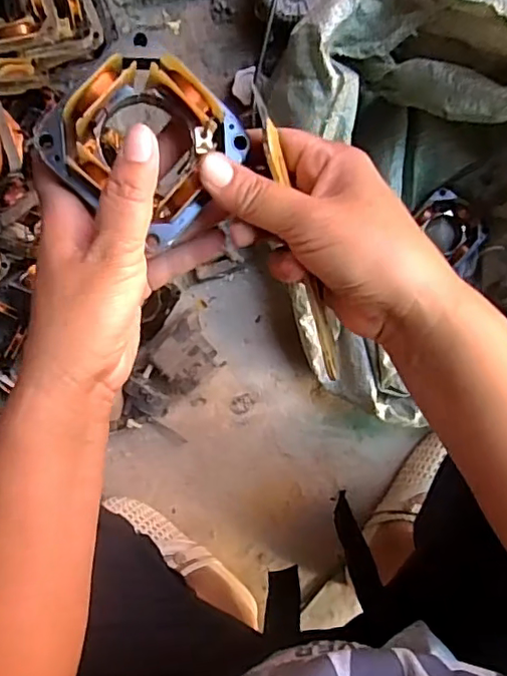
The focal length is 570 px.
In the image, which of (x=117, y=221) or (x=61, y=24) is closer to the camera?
(x=117, y=221)

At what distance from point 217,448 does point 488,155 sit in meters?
0.46

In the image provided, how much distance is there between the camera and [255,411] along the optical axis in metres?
0.72

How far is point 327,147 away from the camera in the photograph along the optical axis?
11.42 inches

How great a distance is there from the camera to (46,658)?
0.934 feet

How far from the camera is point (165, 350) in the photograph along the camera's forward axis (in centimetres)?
65.4

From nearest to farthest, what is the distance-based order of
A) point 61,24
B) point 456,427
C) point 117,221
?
point 117,221, point 456,427, point 61,24

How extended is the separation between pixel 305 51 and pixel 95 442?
0.44m

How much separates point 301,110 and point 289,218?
0.35 metres

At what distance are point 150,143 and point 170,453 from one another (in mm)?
516

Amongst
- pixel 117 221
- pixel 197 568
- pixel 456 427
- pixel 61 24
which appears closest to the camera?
pixel 117 221

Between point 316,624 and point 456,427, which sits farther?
point 316,624

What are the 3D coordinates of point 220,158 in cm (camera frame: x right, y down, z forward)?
(-1.6, -8.2, 26.8)

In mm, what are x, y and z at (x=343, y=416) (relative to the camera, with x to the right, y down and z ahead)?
(114, 101, 720)

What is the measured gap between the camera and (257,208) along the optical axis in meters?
0.27

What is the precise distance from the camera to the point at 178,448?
71.3 cm

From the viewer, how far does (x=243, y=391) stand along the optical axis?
2.339ft

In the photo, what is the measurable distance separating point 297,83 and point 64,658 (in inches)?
20.63

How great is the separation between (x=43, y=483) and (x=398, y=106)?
57.3 cm

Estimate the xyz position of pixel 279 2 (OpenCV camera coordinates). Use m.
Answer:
(0.026, -0.350, 0.621)

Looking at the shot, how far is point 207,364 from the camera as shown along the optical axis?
0.65 meters

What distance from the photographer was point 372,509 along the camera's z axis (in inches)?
28.47
